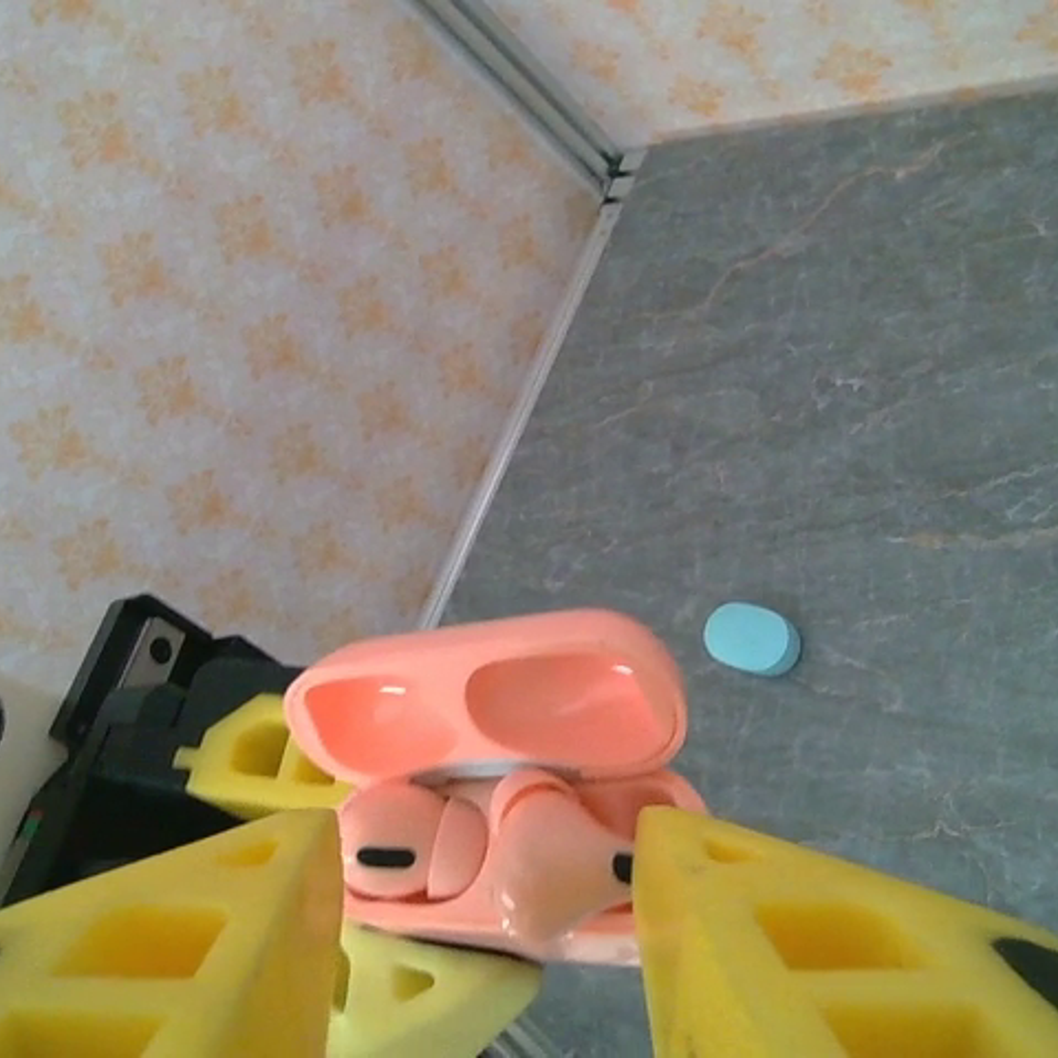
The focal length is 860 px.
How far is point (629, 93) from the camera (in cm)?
77.5
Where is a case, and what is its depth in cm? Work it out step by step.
Position in the image: (488, 929)
Endpoints: (477, 625), (522, 955)
Apparent span = sqrt((522 - 477)^2 + (955 - 625)^2) = 333 px
Physical span: about 4.3 cm
Depth = focal length * physical span / apparent span = 860 * 4.3 / 333 = 11.1 cm
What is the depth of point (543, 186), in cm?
86.1
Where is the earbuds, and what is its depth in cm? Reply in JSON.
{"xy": [543, 862], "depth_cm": 10.7}
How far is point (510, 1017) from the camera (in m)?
0.123
